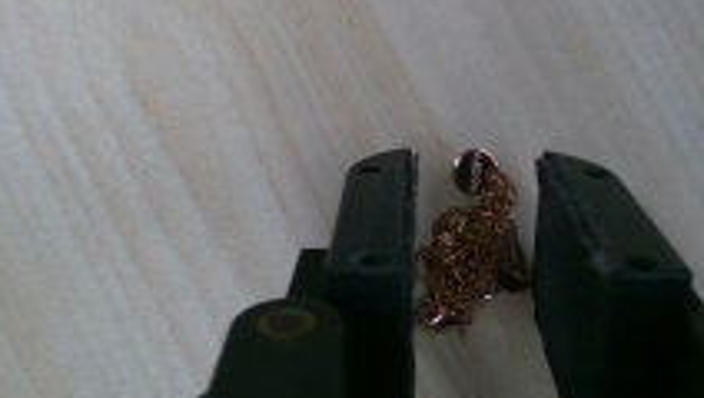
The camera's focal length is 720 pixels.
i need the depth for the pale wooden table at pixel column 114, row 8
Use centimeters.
roughly 12 cm
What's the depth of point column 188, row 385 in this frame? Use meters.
roughly 0.12 m
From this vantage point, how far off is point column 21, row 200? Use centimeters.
roughly 12 cm
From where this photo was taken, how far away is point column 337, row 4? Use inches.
roughly 5 in
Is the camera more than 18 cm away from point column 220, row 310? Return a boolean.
false
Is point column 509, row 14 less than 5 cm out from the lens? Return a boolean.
false
